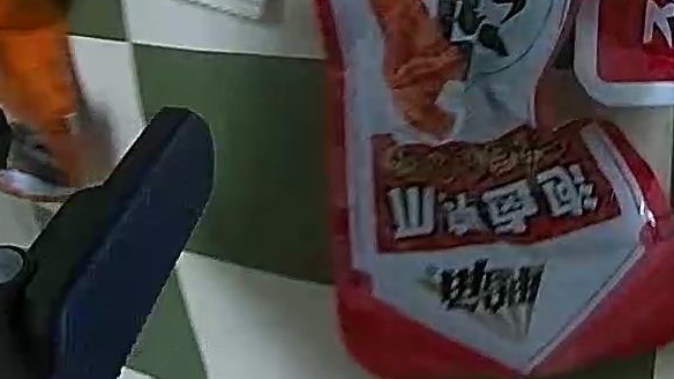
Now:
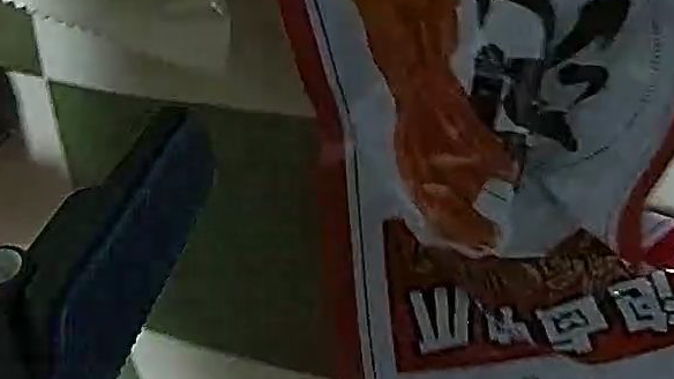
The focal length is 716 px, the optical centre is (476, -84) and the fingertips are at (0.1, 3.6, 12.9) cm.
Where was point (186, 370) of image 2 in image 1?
[221, 286]
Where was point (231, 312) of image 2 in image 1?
[253, 215]
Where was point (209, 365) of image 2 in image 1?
[240, 281]
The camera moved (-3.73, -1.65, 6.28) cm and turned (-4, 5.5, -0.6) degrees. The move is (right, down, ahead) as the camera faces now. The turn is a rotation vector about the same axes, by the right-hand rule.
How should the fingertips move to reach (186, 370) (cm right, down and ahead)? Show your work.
Same point in image 1: (221, 286)
Lens distortion: too large to triangulate
Depth by eye ≈ 11.9 cm
Right of the camera ≈ -6.1 cm
Down from the camera ≈ 9.5 cm
From the fingertips = (right, down, depth) - fingertips = (-6.1, 9.5, 11.9) - (0.1, 3.6, 12.9) = (-6.2, 5.9, -1.0) cm
Would closing now pinch that exact spot? no
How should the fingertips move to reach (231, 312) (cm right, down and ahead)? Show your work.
Same point in image 1: (253, 215)
Lens distortion: too large to triangulate
Depth by eye ≈ 11.3 cm
Right of the camera ≈ -4.6 cm
Down from the camera ≈ 7.4 cm
From the fingertips = (right, down, depth) - fingertips = (-4.6, 7.4, 11.3) - (0.1, 3.6, 12.9) = (-4.7, 3.8, -1.6) cm
Would closing now pinch that exact spot? no
